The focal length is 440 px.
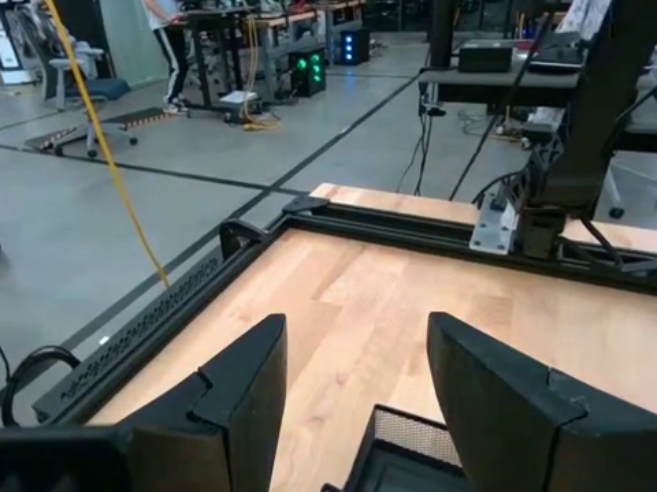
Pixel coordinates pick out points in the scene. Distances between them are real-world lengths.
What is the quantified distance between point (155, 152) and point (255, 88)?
5.173ft

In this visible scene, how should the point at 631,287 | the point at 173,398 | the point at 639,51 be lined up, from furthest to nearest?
the point at 631,287 → the point at 639,51 → the point at 173,398

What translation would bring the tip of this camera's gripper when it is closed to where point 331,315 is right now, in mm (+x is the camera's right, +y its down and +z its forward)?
(-3, 63, 424)

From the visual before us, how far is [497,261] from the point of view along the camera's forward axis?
1.983 ft

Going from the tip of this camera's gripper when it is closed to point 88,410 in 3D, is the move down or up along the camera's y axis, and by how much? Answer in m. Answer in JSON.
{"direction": "down", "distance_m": 0.136}

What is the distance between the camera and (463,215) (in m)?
0.72

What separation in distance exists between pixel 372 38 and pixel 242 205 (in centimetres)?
435.6

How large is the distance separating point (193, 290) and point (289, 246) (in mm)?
169

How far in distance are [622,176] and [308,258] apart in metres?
2.89

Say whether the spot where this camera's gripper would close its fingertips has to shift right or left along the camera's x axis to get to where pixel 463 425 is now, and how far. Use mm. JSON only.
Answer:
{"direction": "right", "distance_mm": 20}

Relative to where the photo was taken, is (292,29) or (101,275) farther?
(292,29)

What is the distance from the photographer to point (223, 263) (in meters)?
0.61

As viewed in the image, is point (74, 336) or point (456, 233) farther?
point (74, 336)

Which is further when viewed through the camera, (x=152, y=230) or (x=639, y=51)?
(x=152, y=230)

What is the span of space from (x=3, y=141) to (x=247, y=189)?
2.84 meters

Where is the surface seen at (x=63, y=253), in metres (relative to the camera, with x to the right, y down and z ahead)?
(-1.468, 0.042, 2.385)

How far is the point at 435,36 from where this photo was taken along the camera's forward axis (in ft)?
3.41

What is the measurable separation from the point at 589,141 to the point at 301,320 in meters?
0.37

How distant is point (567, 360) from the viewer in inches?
18.12

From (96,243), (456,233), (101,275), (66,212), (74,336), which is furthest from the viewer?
(66,212)

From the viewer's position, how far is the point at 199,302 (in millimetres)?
544

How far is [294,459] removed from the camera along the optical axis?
373 mm

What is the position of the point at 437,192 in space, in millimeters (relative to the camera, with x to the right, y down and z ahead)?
(668, -333, 2765)

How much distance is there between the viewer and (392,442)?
37.3cm

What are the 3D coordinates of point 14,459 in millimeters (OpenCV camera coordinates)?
(-26, 18, 35)

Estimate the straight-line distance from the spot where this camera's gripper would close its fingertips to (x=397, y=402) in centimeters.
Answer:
34.3

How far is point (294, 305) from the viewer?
21.70 inches
